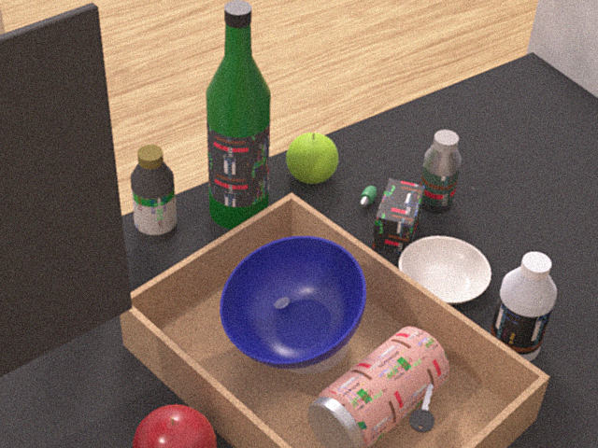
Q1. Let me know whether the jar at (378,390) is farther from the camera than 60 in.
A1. no

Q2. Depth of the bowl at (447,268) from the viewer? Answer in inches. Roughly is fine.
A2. The depth of the bowl at (447,268) is 49 in.

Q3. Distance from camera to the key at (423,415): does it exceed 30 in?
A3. yes

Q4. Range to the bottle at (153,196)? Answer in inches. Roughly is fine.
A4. From the lens, the bottle at (153,196) is about 48 in away.

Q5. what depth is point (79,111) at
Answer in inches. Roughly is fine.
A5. The range from the camera to point (79,111) is 32 in.

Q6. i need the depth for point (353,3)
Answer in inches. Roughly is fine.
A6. In this image, the depth of point (353,3) is roughly 119 in.

